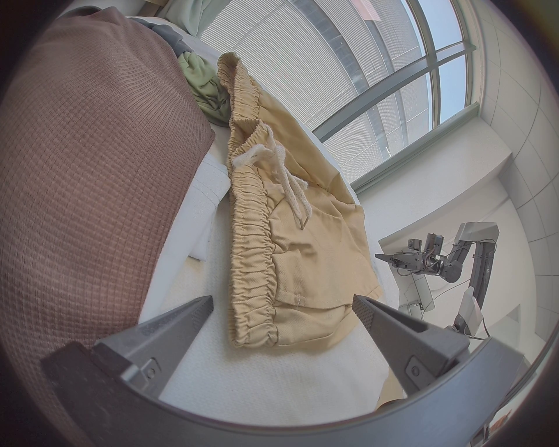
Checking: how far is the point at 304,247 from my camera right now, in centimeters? 13.7
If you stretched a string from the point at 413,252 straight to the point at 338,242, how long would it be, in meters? 0.293
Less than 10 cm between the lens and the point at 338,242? Nope
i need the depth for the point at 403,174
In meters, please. 1.626
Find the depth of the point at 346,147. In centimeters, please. 145.1
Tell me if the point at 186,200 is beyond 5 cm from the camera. Yep
